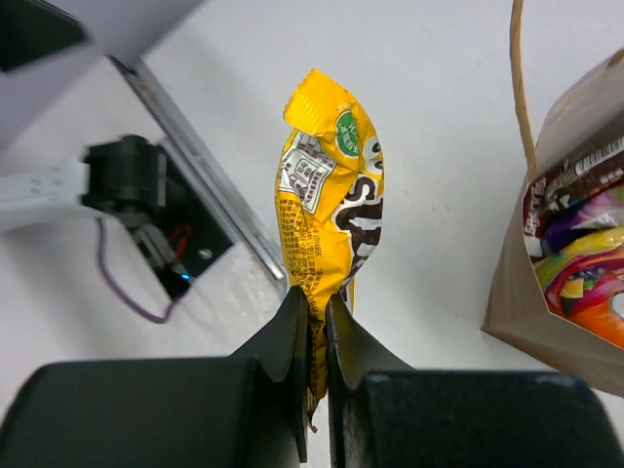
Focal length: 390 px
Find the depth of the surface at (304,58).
524mm
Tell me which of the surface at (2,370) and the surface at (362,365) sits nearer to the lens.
the surface at (362,365)
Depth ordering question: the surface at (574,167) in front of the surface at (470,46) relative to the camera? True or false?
true
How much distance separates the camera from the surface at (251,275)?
479mm
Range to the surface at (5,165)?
622mm
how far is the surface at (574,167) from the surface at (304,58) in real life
388mm
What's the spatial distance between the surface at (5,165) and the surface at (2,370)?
326mm
